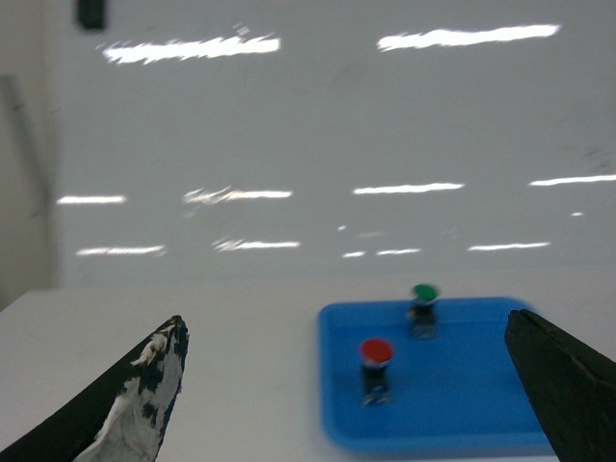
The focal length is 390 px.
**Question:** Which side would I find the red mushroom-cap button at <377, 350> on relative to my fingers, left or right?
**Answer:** Right, as far as I can tell.

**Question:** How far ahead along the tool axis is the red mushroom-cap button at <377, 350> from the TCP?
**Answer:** 9.1 inches.

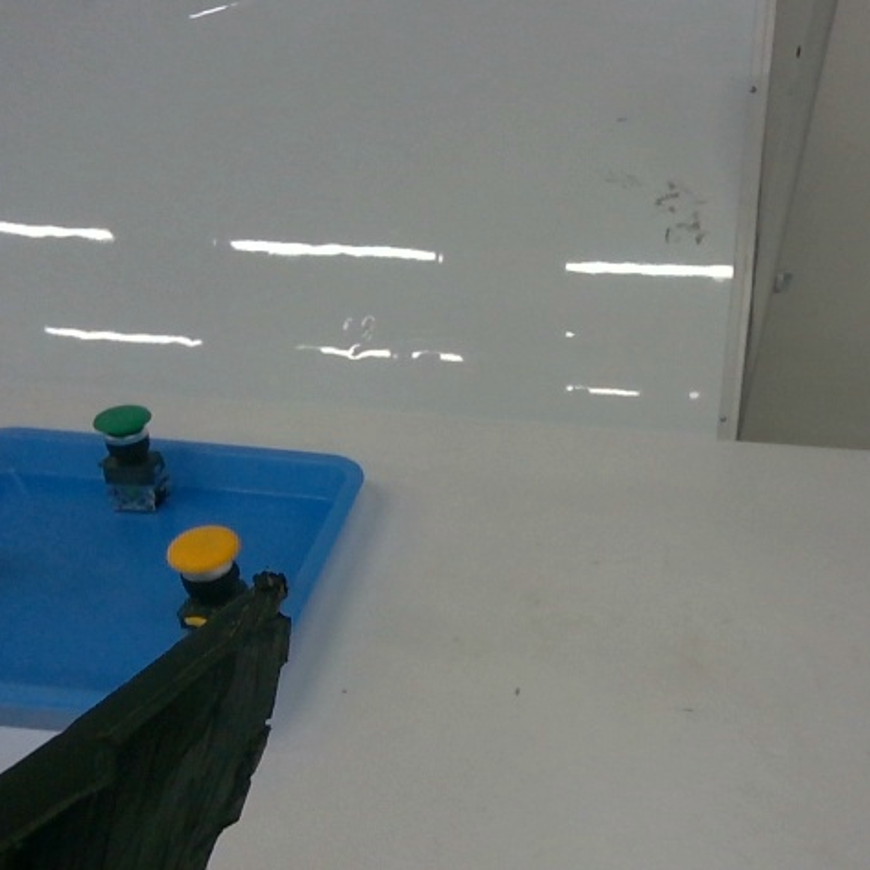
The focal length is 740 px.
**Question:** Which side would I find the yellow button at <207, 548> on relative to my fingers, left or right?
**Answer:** Left, as far as I can tell.

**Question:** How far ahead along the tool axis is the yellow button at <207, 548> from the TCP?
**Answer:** 9.9 inches.

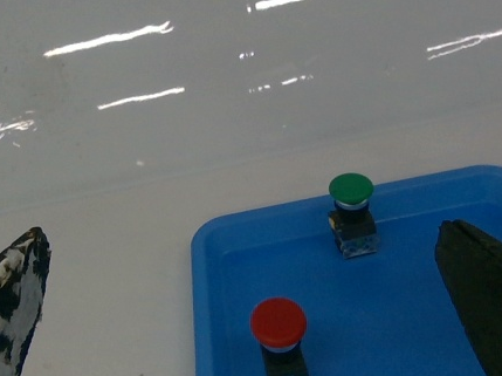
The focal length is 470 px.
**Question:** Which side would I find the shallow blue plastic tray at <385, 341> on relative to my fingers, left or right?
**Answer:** Right, as far as I can tell.

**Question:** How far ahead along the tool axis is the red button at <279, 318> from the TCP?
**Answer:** 5.2 inches.

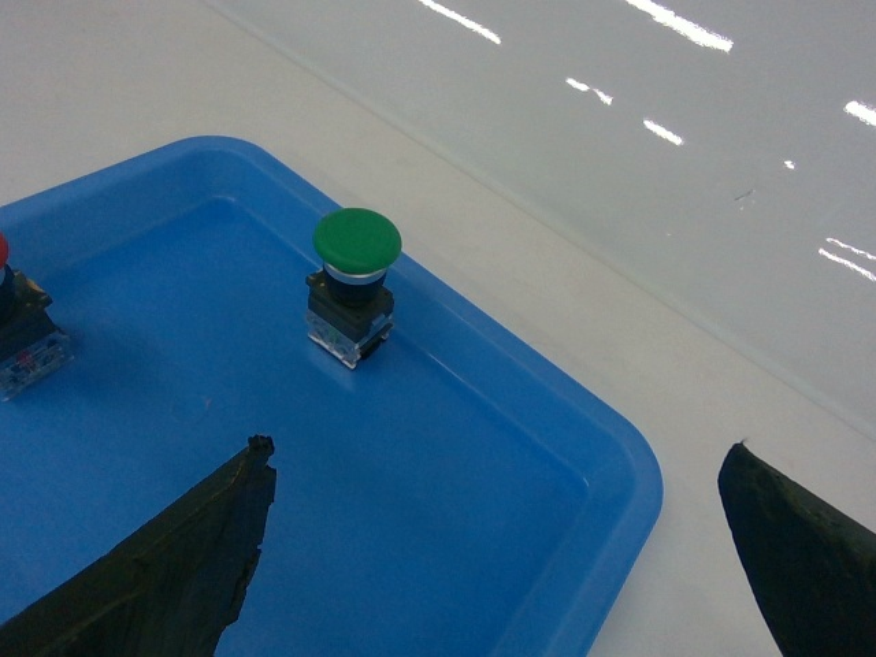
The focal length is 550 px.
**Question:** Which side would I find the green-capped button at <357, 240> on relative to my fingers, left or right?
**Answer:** Left, as far as I can tell.

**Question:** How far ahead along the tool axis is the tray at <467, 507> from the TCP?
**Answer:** 4.2 inches.

